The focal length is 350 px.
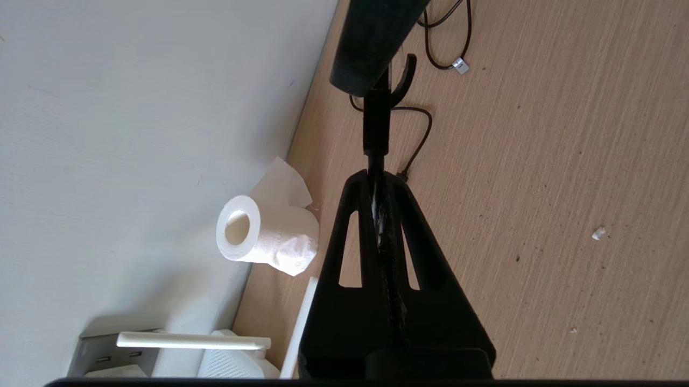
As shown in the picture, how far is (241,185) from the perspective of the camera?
1.493 ft

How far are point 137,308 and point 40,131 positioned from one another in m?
0.209

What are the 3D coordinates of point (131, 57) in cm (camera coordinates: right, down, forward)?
(-20.8, -13.6, 33.4)

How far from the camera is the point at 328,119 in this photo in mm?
464

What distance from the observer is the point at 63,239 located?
0.328 m

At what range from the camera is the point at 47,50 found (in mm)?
291

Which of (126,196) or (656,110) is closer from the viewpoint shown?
(656,110)

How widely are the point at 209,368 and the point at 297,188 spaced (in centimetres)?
26.5

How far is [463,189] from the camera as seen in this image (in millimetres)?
339

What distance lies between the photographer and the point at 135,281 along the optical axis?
0.384m

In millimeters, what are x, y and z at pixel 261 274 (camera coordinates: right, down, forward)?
(-117, 109, 486)

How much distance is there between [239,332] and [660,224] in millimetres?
482

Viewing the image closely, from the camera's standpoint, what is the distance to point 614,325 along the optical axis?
0.256 metres

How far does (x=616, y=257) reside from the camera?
0.859 ft

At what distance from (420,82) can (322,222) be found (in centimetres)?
20.3

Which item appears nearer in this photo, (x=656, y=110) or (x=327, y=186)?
(x=656, y=110)

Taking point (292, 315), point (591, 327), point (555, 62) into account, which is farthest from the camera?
point (292, 315)

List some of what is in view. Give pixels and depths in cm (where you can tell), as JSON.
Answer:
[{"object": "boot", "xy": [374, 44]}, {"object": "tissue roll", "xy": [264, 236], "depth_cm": 37.0}]
